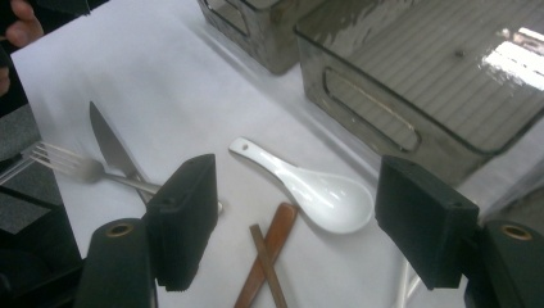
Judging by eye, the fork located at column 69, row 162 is 10.8 in from the camera.
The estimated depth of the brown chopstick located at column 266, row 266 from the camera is 7.7 in.
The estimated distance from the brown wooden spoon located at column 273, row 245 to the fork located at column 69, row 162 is 8.8 in.
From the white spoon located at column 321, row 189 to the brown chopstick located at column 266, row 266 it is 2.7 in.
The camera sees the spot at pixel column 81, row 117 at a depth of 12.2 in.
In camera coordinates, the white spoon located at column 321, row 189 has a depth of 8.4 in.
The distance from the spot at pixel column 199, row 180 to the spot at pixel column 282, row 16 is 7.7 in.
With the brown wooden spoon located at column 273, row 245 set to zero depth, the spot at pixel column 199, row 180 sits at -4.8 in.
